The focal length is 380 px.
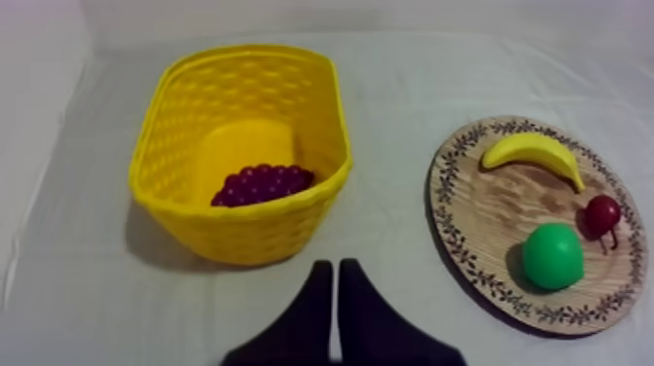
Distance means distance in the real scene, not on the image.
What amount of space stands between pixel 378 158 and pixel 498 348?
0.865 ft

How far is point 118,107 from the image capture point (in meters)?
0.513

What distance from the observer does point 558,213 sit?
0.412 meters

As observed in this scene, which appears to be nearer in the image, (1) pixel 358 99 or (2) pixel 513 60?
(1) pixel 358 99

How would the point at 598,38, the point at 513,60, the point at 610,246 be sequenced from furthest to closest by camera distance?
1. the point at 598,38
2. the point at 513,60
3. the point at 610,246

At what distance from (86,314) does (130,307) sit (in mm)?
56

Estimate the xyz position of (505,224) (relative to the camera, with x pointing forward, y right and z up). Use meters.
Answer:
(0.402, 0.208, -0.044)

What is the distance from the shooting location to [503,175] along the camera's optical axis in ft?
1.467

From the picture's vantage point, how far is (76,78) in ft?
1.781

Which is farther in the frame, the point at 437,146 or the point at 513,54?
the point at 513,54

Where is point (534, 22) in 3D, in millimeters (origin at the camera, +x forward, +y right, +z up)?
(665, 448, 353)

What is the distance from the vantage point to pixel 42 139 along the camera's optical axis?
44.5cm

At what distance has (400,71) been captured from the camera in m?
0.576

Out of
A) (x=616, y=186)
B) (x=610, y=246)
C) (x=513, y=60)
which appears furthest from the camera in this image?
(x=513, y=60)

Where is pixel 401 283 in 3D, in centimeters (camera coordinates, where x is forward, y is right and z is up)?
(36.0, 7.4, -9.6)

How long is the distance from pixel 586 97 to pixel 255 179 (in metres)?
0.620

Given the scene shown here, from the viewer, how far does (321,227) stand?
1.306ft

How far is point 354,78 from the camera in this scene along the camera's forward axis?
56.1cm

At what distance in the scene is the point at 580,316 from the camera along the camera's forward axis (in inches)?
12.42

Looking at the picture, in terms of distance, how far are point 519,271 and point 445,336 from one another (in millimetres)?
113

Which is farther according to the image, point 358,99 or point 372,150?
point 358,99

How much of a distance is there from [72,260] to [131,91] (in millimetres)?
299

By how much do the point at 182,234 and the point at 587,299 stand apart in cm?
42.1
